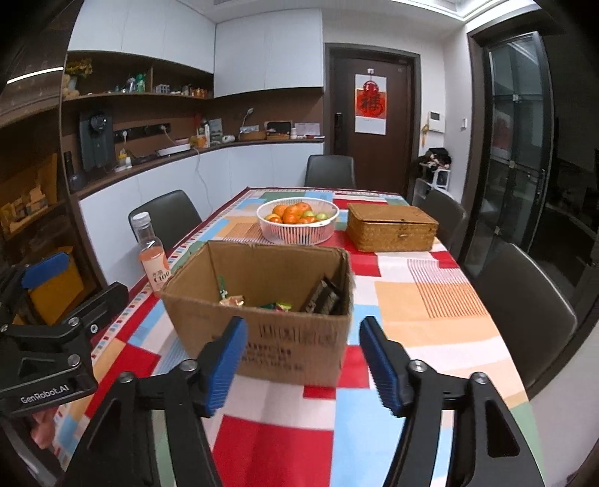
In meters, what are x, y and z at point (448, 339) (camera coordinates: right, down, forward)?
(0.272, 0.151, 0.351)

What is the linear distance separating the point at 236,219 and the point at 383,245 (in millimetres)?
544

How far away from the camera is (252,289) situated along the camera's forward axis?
15.76 inches

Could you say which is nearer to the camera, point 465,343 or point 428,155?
point 465,343

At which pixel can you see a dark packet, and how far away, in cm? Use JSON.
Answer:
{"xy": [324, 298], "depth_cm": 31.1}

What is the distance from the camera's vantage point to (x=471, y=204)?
1563 millimetres

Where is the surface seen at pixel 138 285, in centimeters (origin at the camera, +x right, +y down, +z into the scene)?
(-43.1, 7.2, 49.3)

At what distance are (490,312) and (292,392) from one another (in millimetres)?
571

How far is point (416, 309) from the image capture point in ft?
1.40

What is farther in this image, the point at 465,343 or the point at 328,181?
the point at 328,181

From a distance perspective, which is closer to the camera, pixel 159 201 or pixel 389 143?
pixel 159 201

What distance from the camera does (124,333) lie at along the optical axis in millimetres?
354

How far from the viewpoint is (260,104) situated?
6.281 feet

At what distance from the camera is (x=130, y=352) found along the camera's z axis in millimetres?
318

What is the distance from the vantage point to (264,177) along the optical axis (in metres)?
2.04

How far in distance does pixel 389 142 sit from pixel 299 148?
103.2cm

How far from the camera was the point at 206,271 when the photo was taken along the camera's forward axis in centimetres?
36.8

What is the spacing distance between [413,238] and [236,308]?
0.56 metres
